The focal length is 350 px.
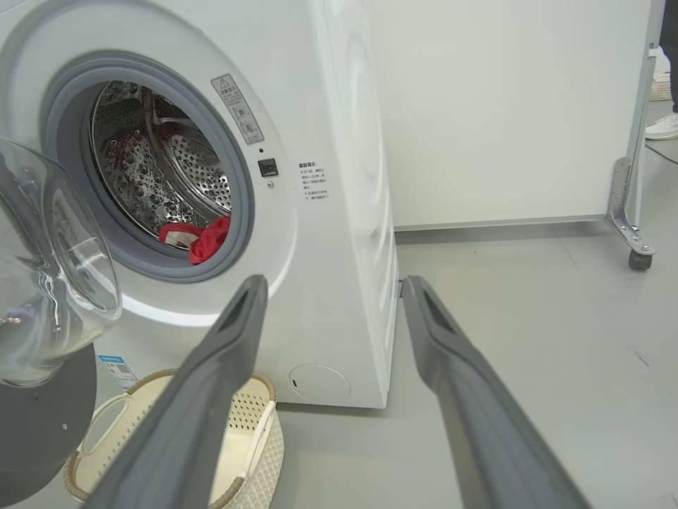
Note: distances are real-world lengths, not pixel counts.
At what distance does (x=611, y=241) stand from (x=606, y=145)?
0.919 feet

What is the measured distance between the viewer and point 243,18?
0.346 meters

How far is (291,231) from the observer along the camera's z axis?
0.469 metres

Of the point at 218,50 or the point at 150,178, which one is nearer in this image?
the point at 218,50

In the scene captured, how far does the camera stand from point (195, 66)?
39.0cm

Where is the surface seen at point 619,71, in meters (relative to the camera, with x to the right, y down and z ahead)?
(0.622, -0.405, 0.809)

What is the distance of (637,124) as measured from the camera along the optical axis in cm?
85.9

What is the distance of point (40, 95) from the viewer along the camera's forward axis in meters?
0.449

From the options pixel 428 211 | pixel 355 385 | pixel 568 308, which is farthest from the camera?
pixel 428 211

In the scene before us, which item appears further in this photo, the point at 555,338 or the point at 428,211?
the point at 428,211

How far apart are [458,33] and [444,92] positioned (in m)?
0.122

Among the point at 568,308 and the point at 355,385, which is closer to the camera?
the point at 355,385

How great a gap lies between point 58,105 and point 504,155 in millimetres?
949

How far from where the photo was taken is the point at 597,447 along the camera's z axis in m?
0.518

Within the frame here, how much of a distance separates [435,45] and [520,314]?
0.653 m

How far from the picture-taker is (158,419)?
62 mm

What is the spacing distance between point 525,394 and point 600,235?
676mm

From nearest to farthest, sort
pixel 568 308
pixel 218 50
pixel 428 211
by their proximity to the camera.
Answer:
pixel 218 50
pixel 568 308
pixel 428 211

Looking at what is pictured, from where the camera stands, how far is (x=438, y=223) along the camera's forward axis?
108.7 cm

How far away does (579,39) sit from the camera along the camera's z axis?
31.22 inches

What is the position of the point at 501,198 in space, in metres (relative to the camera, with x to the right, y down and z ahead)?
(0.453, -0.157, 1.011)

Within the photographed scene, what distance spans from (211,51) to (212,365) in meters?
0.403

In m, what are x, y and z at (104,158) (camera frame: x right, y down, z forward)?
(-0.401, -0.166, 0.583)
